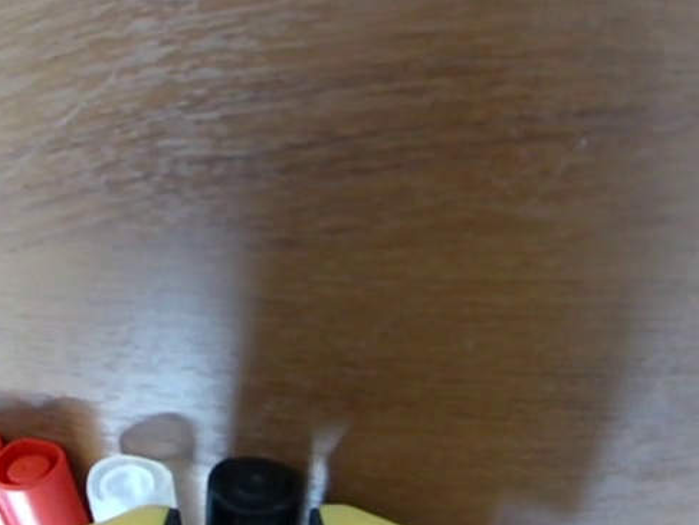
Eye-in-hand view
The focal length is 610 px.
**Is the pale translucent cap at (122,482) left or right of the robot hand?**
It's left for the pale translucent cap at (122,482).

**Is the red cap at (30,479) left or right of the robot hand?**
It's left for the red cap at (30,479).

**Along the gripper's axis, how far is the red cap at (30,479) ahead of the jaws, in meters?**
Around 0.009 m to go.

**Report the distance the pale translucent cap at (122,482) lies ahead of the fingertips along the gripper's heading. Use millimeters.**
Close to 8 mm.

